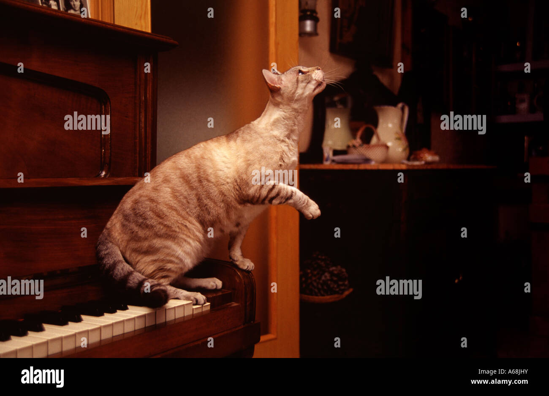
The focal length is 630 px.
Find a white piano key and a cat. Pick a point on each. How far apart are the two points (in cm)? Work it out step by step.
White piano key: at (72, 328), depth ≈ 112.1 cm
Cat: at (207, 198), depth ≈ 129.9 cm
Offset across the image ≈ 32.1 cm
Depth offset = 129.9 - 112.1 = 17.8 cm
Distance = √(offset across the image² + depth offset²) = √(32.1² + 17.8²) = 36.7 cm
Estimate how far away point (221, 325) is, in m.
1.258
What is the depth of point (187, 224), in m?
1.273
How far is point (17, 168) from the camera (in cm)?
121.3
